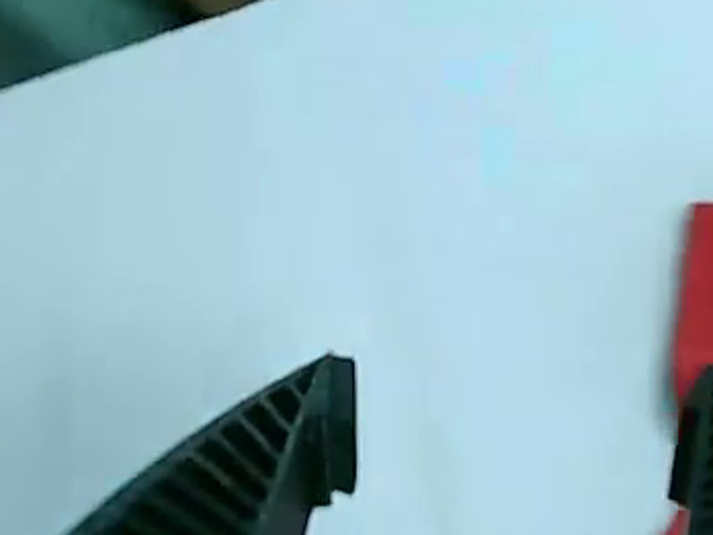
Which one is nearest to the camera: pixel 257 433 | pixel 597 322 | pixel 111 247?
pixel 257 433

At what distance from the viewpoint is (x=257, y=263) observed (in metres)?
0.421

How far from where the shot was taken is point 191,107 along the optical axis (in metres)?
0.466

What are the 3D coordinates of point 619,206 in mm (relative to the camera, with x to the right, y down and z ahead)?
(107, -25, 372)

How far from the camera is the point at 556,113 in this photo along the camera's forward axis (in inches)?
15.60

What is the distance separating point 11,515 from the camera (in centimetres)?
41.6

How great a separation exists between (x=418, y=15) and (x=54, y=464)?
0.868 ft

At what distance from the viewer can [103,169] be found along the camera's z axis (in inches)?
18.54

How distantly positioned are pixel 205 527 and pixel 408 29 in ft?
1.217

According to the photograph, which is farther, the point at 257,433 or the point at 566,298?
the point at 566,298

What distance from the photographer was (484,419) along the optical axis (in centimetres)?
36.0

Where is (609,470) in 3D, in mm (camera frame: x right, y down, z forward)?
(93, 74, 337)

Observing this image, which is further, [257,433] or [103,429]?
[103,429]

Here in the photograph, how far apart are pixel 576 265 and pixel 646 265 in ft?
0.089

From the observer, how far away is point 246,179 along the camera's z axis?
43.9 centimetres

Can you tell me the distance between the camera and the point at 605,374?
35.0cm

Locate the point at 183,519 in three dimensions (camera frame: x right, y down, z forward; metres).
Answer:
(-0.018, 0.026, 0.097)

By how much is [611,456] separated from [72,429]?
23.5 centimetres

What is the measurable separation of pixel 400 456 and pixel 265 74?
20.3 cm

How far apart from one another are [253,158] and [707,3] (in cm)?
21.6

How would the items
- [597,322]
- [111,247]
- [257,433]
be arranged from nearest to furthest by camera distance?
[257,433] < [597,322] < [111,247]

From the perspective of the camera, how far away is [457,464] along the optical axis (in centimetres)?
35.7

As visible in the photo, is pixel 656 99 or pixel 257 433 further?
pixel 656 99
